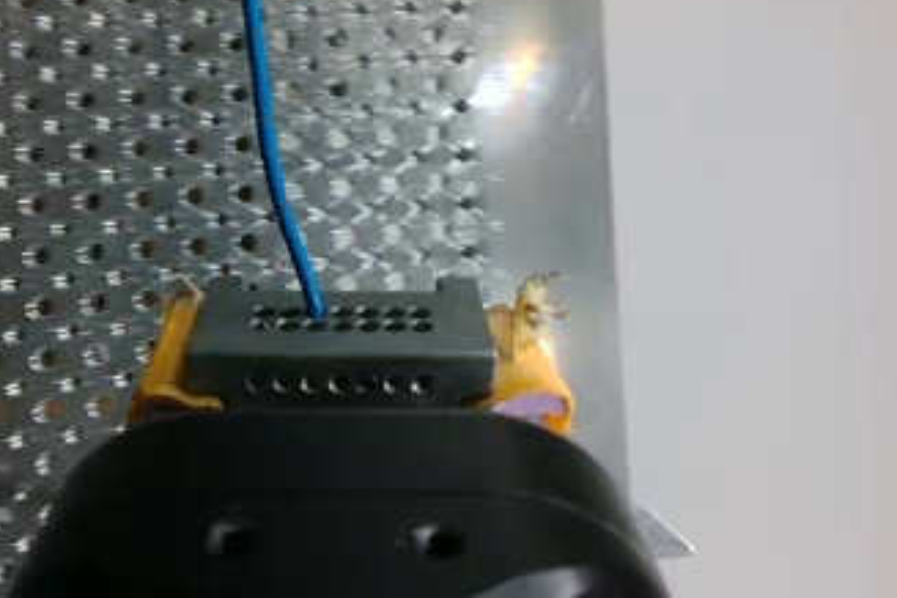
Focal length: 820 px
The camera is 33.0 cm above the table.
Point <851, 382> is 0.0 cm above the table.
